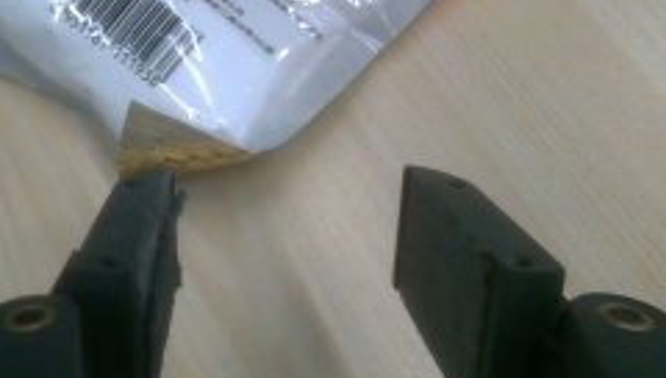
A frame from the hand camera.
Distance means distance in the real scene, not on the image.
Input: For the log: distance between the point at <31, 45> and the point at <15, 195>?
Output: 4.0 cm
Input: what depth is the point at <661, 26> at
Output: 19.7 cm
Input: Distance of the point at <536, 195> from the lens?
Output: 16.8 cm
Input: I want to know how far the point at <31, 45> is from the camera.
Output: 14.7 cm
Input: Depth-wise, which is further back, the point at <317, 204> or the point at <425, 209>?
Output: the point at <317, 204>
Input: distance from camera to the point at <267, 298>?
Output: 14.6 cm
